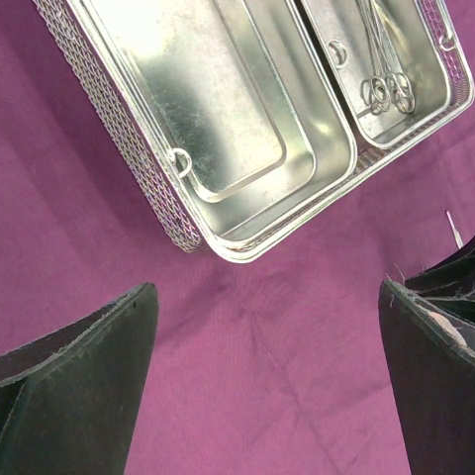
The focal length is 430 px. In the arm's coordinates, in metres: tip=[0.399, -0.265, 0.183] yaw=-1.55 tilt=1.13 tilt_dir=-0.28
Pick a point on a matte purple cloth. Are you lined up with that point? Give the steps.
Matte purple cloth: at (4, 233)
Going straight down, the gripper lands at: (135, 301)
Offset right in the image ≈ -0.079 m
Offset up in the image ≈ 0.040 m
Image right, in the arm's axes = (cos(yaw), sin(yaw)) = (cos(-1.55), sin(-1.55)) = (0.021, -1.000)
Image up, in the arm's axes = (-sin(yaw), cos(yaw)) = (1.000, 0.021)
Move = offset right × image right + offset up × image up = -0.079 × (0.021, -1.000) + 0.040 × (1.000, 0.021) = (0.038, 0.080) m
New position = tip + move = (0.399, -0.265) + (0.038, 0.080) = (0.437, -0.185) m
Length of the move = √(0.038² + 0.080²) = 0.089 m
Lined up (within 0.02 m)? 0.089 ≥ 0.02, so no
